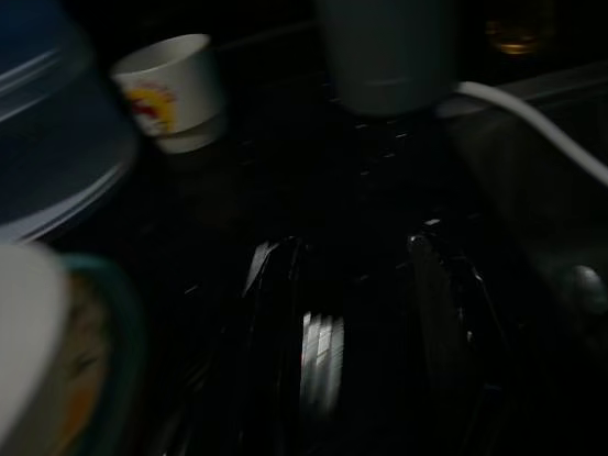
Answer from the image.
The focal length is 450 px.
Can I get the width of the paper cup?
7.5 cm
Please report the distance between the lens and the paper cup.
36.2 cm
